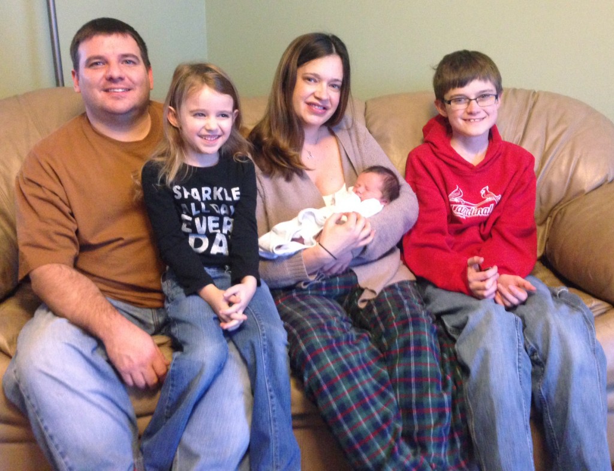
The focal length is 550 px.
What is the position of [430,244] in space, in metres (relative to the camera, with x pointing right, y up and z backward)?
(0.38, -0.03, -1.70)

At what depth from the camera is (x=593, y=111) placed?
6.64 ft

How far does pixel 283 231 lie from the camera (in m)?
1.56

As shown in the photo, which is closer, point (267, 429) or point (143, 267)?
point (267, 429)

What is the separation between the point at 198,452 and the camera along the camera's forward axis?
1.22m

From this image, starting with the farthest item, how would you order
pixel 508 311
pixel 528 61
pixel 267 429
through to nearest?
pixel 528 61 > pixel 508 311 > pixel 267 429

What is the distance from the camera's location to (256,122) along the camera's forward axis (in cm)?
202

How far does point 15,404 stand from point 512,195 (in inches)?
59.5

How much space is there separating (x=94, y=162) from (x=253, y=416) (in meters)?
0.82

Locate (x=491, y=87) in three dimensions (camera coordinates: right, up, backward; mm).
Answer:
(578, 461, -1719)

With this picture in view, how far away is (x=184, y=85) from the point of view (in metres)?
1.41

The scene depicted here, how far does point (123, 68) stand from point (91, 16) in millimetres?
1088

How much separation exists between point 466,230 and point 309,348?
2.35 feet

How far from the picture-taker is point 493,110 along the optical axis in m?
1.73

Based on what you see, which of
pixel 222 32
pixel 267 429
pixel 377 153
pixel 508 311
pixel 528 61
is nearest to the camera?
pixel 267 429

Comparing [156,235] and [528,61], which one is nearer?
[156,235]

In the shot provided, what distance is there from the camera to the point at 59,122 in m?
1.83

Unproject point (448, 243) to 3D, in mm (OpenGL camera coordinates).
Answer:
(447, -26, -1735)

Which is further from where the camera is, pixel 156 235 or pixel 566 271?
pixel 566 271

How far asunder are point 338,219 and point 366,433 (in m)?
0.60

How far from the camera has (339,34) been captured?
256cm

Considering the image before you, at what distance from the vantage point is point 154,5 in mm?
2701

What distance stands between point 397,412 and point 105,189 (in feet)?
3.17
